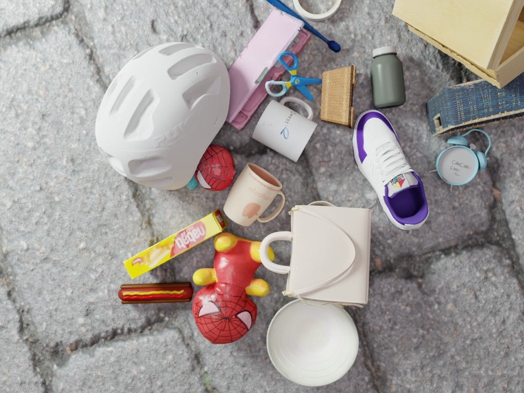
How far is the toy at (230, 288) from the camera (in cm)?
97.5
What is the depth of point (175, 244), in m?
0.959
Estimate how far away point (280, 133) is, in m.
0.917
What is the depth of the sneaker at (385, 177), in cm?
92.7
